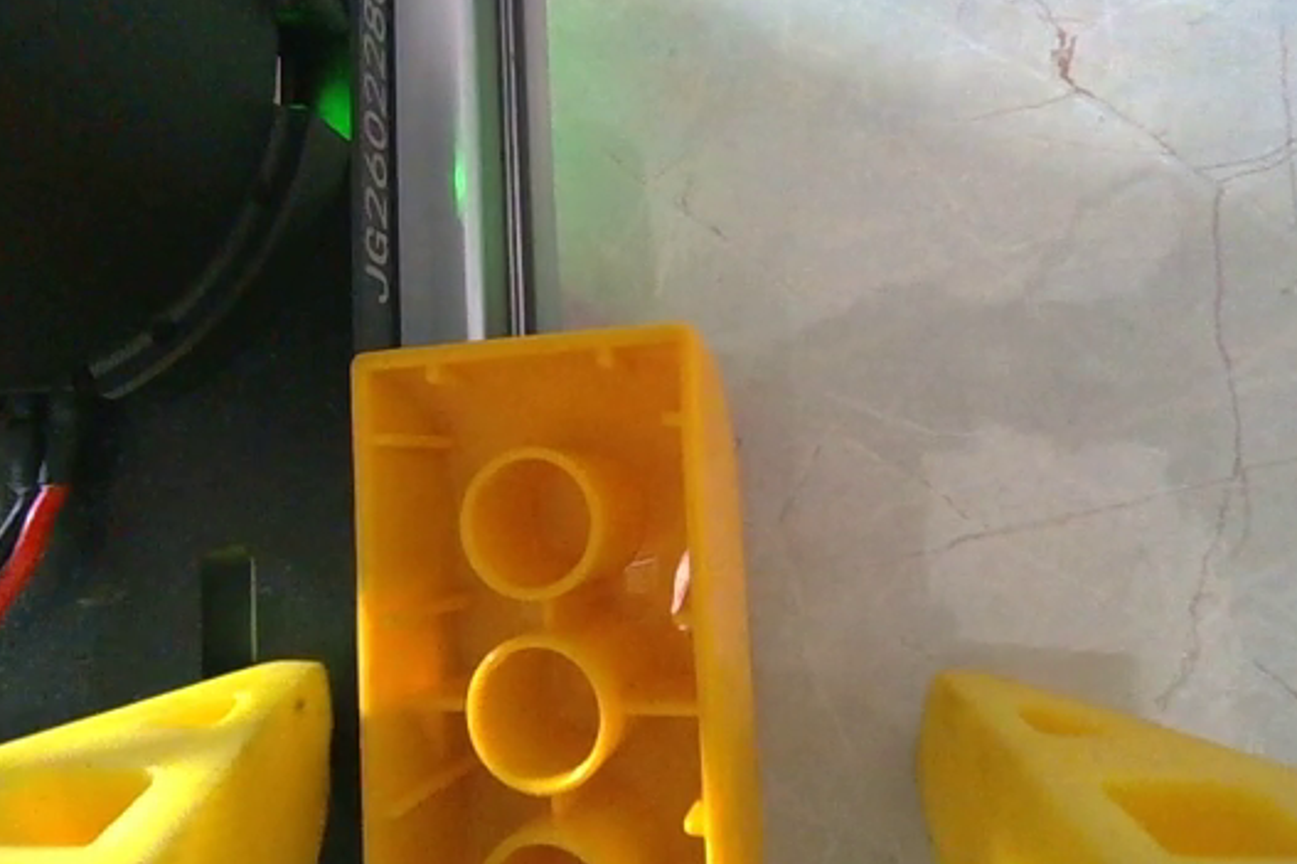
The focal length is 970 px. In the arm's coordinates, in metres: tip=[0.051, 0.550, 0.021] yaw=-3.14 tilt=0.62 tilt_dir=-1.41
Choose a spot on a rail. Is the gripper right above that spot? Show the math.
Rail: at (456, 134)
Where the gripper would land: (629, 722)
Error right in the image ≈ -0.019 m
Error up in the image ≈ 0.062 m
Image right, in the arm's axes = (cos(yaw), sin(yaw)) = (cos(-3.14), sin(-3.14)) = (-1.000, -0.002)
Image up, in the arm's axes = (-sin(yaw), cos(yaw)) = (0.002, -1.000)
Move = error right * image right + error up * image up = -0.019 * (-1.000, -0.002) + 0.062 * (0.002, -1.000) = (0.019, -0.062) m
Goal = tip + move = (0.051, 0.550) + (0.019, -0.062) = (0.070, 0.488) m
Length of the move = sqrt(0.019^2 + (-0.062)^2) = 0.065 m
Lined up (within 0.02 m)? 0.065 >= 0.02, so no
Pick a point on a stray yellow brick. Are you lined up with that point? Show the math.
Stray yellow brick: at (540, 579)
Where the gripper would land: (629, 722)
Error right in the image ≈ -0.007 m
Error up in the image ≈ 0.014 m
Image right, in the arm's axes = (cos(yaw), sin(yaw)) = (cos(-3.14), sin(-3.14)) = (-1.000, -0.002)
Image up, in the arm's axes = (-sin(yaw), cos(yaw)) = (0.002, -1.000)
Move = error right * image right + error up * image up = -0.007 * (-1.000, -0.002) + 0.014 * (0.002, -1.000) = (0.007, -0.014) m
Goal = tip + move = (0.051, 0.550) + (0.007, -0.014) = (0.058, 0.536) m
Length of the move = sqrt(0.007^2 + (-0.014)^2) = 0.016 m
Lined up (within 0.02 m)? 0.016 < 0.02, so yes
